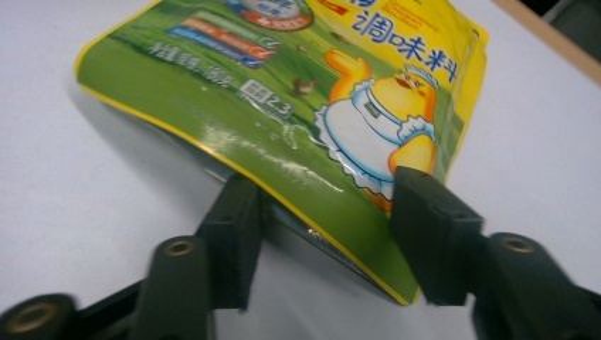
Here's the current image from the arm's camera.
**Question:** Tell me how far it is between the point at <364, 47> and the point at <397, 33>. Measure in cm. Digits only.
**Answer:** 2.4

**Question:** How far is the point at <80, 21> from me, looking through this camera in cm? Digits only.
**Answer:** 13.3

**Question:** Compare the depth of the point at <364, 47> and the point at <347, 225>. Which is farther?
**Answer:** point at <364, 47>

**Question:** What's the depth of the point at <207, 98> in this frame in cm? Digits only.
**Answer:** 10.5

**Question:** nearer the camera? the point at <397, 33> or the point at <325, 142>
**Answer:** point at <325, 142>

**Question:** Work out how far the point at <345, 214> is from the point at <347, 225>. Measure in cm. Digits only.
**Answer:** 0.4

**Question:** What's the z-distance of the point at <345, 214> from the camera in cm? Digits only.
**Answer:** 10.0

